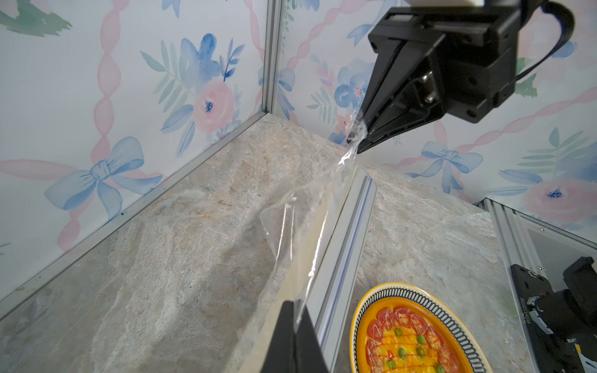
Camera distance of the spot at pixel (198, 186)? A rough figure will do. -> 45 cm, roughly.
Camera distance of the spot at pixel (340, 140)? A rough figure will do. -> 71 cm, roughly.
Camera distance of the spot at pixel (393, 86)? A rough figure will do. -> 15 cm, roughly.
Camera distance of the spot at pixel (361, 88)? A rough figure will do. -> 59 cm, roughly.
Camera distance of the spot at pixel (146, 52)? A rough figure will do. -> 34 cm, roughly.
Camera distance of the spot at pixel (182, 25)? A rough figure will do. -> 37 cm, roughly.
